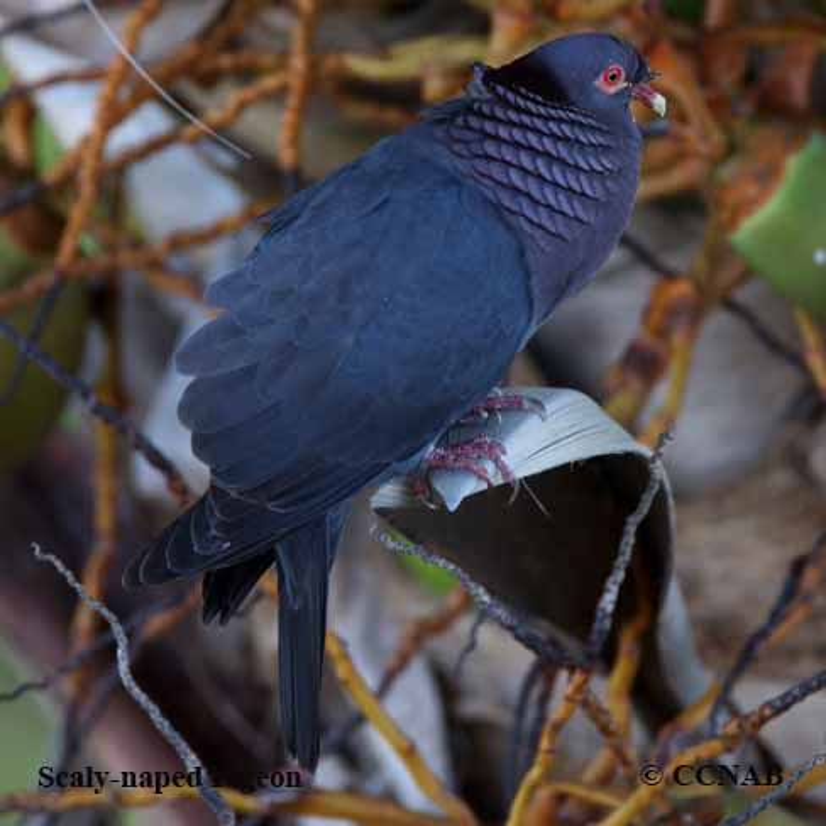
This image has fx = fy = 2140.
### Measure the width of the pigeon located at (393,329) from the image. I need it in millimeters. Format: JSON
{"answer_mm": 122}

